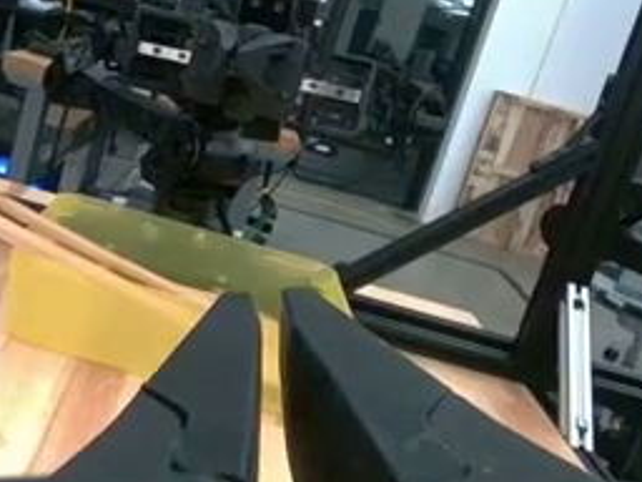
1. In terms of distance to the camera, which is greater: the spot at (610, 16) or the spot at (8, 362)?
the spot at (610, 16)
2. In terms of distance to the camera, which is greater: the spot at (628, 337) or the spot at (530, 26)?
the spot at (530, 26)
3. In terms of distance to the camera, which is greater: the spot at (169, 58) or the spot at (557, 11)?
the spot at (557, 11)
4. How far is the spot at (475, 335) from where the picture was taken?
about 0.85 metres
